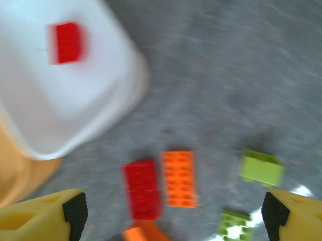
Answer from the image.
If the jaws kept going straight ahead, would they pass within 2 inches of the red lego at pixel (141,188)?
[a] No [b] Yes
a
i need the depth for the red lego at pixel (141,188)
[a] 17.4 inches [b] 9.2 inches
b
The gripper needs to line up with the green lego at pixel (260,167); what side-to-side move does that take?
[a] 3.0 inches left [b] 3.0 inches right
b
aligned with the orange lego at pixel (179,178) within 2 inches?
[a] No [b] Yes
a
Approach-axis distance from fingertips to the green lego at pixel (260,167), please.
[a] 3.1 inches [b] 1.7 inches
a
